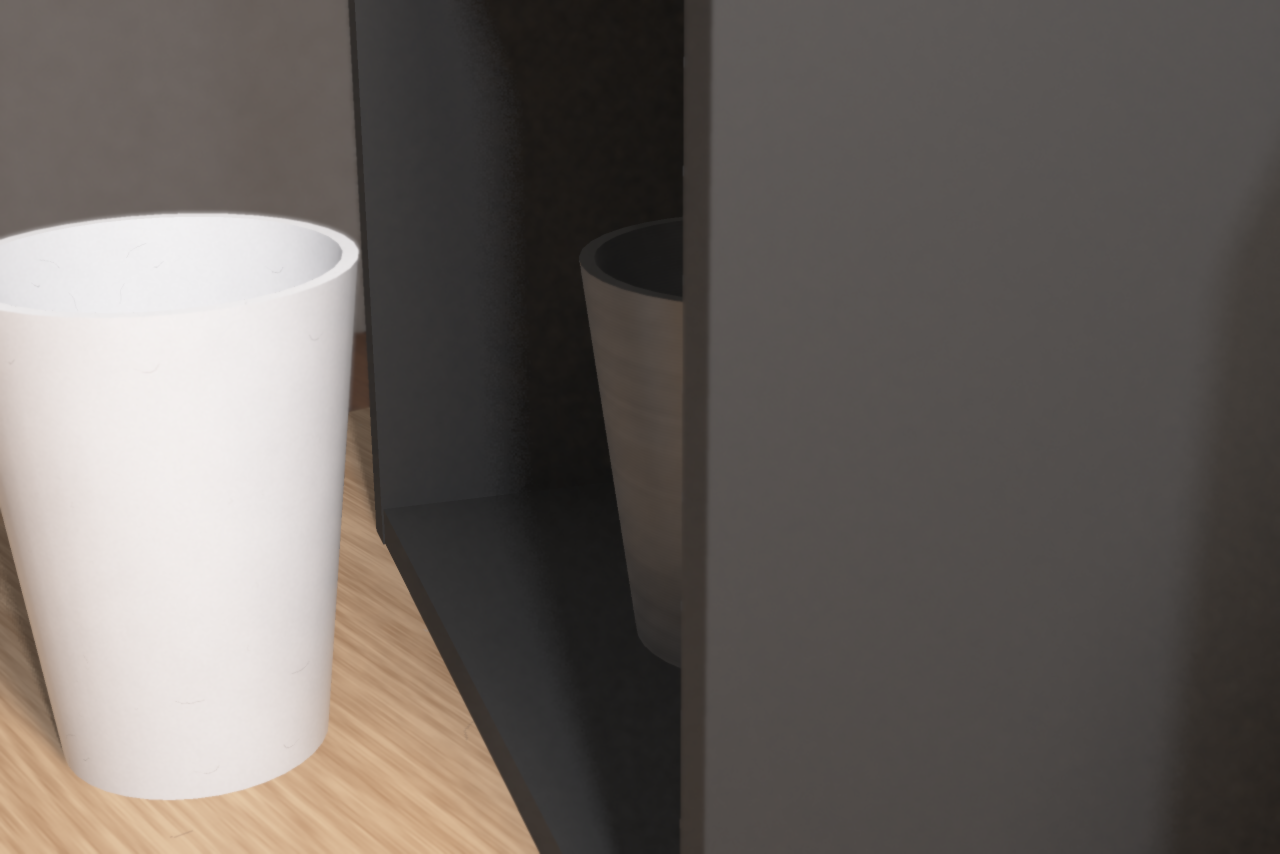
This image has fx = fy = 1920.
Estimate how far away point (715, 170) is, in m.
0.218
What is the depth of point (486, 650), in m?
0.402
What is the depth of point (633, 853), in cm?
32.9
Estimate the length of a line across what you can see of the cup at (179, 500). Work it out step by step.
True span ≈ 11.6 cm
Edge pixels: (179, 214), (179, 799)
Span in the image = 799 - 214 = 585 px
